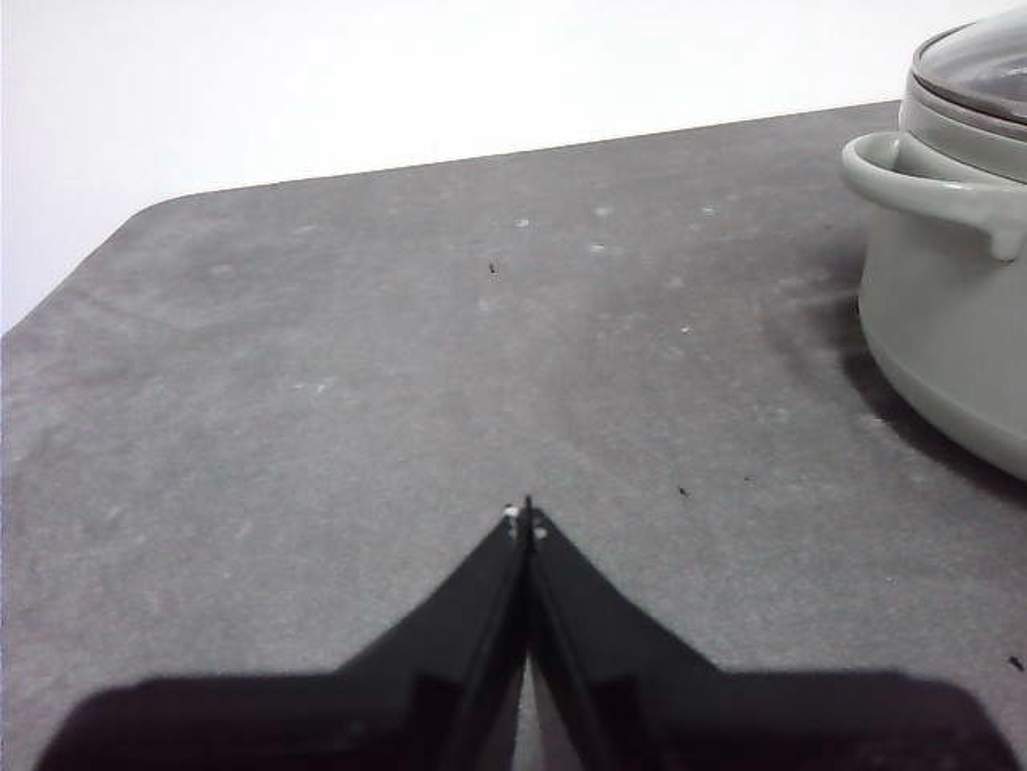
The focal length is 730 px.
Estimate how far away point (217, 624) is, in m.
0.284
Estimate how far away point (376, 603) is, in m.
0.283
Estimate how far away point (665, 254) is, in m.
0.508
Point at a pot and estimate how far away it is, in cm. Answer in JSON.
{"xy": [953, 305], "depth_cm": 26.9}
